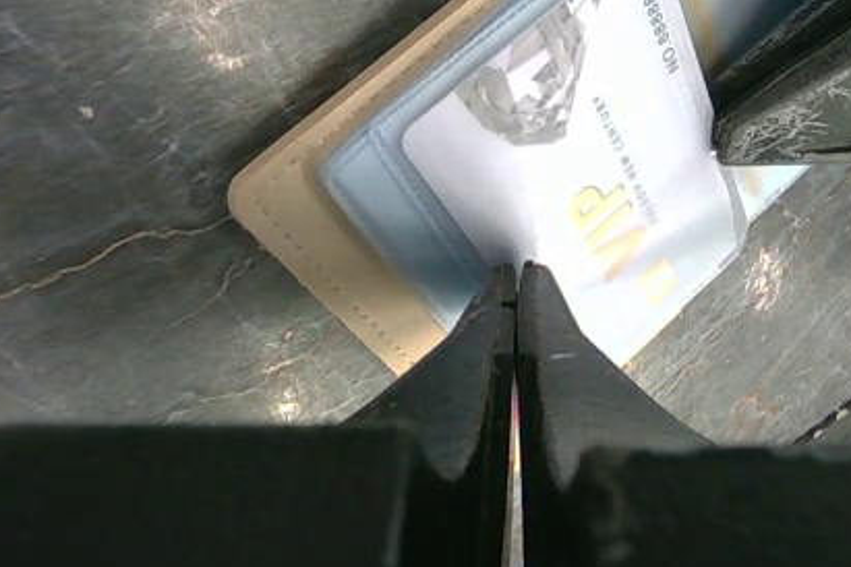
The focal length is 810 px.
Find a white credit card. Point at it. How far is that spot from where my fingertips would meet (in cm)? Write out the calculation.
Where the fingertips would meet: at (514, 289), depth ≈ 14.9 cm
White credit card: at (566, 158), depth ≈ 14.5 cm
Forward = object depth - fingertip depth = 14.5 - 14.9 = -0.4 cm
Right of the fingertips ≈ 0.9 cm
Down from the fingertips ≈ -2.4 cm
Total distance = √(forward² + right² + down²) = √((-0.4)² + 0.9² + (-2.4)²) = 2.6 cm
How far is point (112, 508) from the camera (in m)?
0.032
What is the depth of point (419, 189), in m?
0.130
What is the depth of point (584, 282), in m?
0.164
